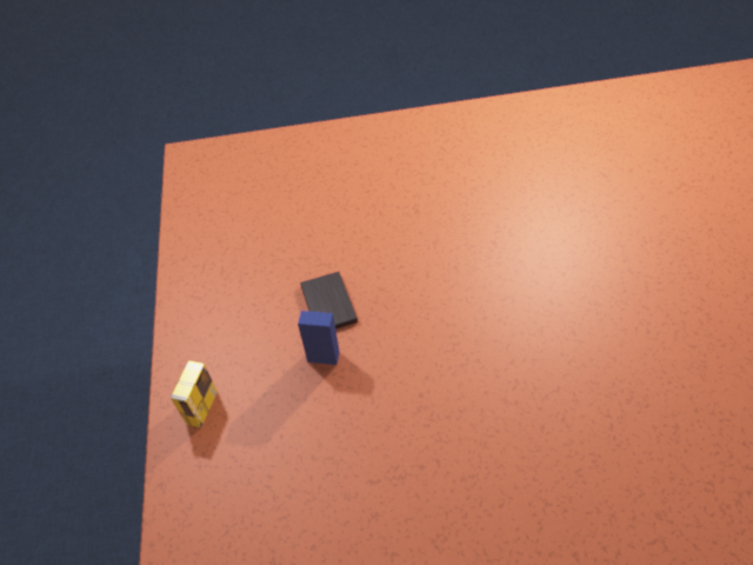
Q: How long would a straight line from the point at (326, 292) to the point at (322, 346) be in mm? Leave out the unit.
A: 109
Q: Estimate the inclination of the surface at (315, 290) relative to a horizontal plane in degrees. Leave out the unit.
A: 0
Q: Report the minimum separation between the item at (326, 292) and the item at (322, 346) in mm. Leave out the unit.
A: 22
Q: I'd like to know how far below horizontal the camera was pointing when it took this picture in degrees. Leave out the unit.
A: 51
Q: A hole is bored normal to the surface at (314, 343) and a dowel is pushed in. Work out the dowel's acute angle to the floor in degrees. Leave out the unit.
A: 0
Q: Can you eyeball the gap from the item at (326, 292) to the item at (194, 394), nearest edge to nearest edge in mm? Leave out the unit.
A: 141
